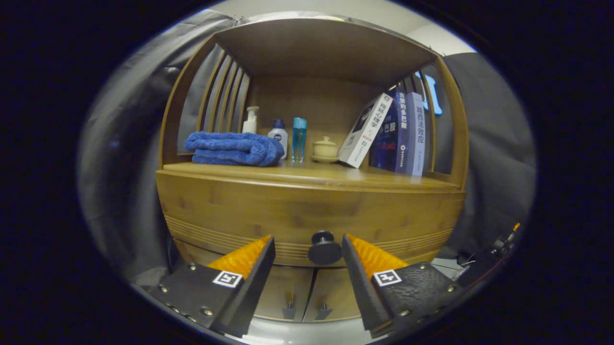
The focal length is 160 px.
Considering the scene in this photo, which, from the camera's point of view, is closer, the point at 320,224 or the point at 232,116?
the point at 320,224

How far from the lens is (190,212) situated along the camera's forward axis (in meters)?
0.175

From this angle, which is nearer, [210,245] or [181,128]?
[210,245]

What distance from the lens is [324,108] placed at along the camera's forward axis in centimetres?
49.4

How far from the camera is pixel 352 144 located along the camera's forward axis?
1.299 ft

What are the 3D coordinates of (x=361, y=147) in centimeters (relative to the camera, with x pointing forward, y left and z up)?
(35.6, -12.3, 8.5)

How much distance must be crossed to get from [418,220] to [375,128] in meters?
0.266

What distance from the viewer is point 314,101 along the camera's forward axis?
1.602 ft

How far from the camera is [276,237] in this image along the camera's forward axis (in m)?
0.184

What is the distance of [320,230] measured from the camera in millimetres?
182

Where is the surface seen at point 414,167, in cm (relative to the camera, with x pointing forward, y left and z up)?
(32.1, -25.2, 3.1)

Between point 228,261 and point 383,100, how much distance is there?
46.6 cm

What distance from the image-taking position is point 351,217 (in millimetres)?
183

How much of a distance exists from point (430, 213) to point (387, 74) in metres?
0.496

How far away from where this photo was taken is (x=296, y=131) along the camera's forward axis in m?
0.424

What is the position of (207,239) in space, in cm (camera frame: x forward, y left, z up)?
(18.1, 15.2, -10.3)

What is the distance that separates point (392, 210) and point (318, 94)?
19.67 inches

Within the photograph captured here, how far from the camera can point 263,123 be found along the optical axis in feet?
1.629

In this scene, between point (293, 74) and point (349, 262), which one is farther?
point (293, 74)

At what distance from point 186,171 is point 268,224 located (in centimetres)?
14.3

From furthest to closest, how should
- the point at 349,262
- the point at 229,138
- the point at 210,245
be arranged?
the point at 229,138 → the point at 210,245 → the point at 349,262

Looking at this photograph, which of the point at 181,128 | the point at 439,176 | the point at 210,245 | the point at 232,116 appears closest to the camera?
the point at 210,245

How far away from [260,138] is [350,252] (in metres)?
0.219
